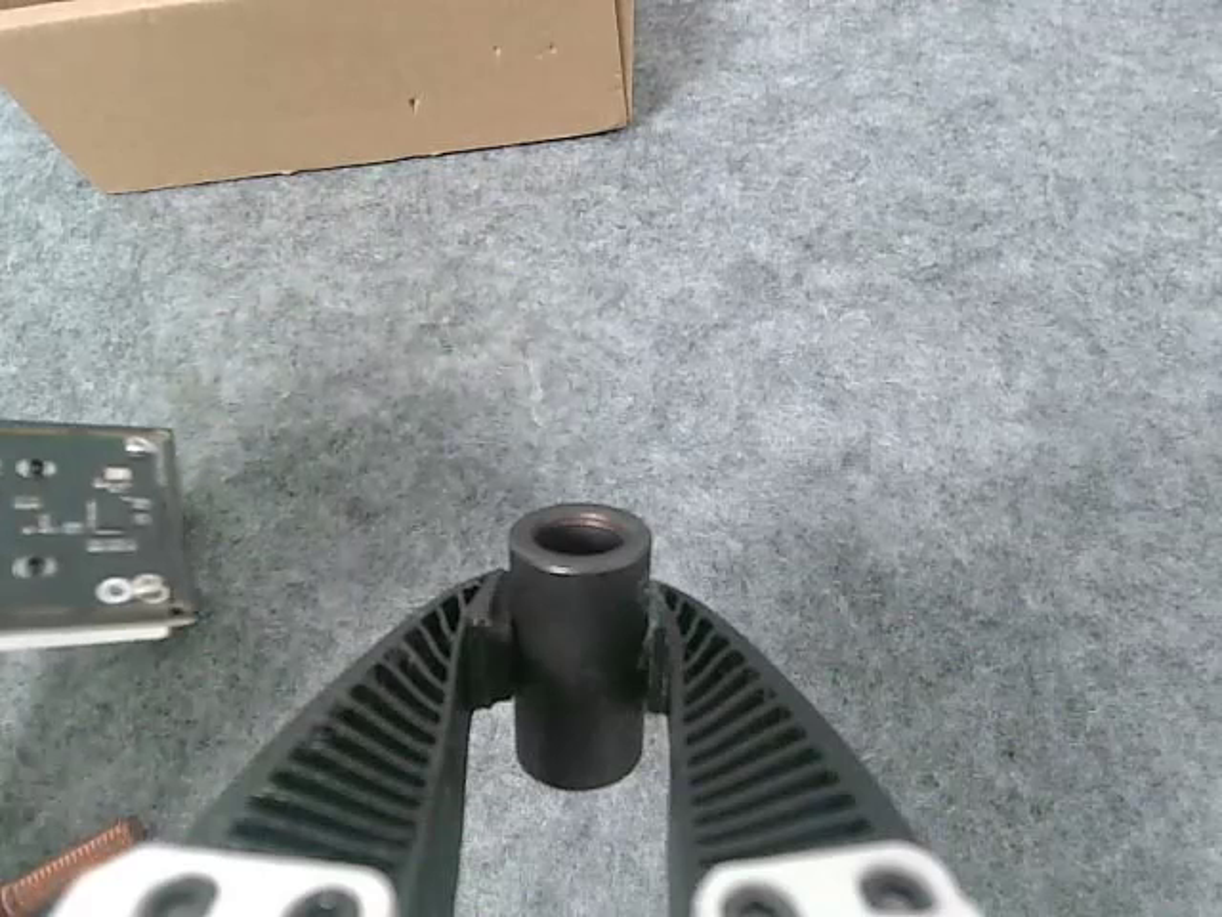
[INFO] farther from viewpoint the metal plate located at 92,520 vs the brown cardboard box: The brown cardboard box
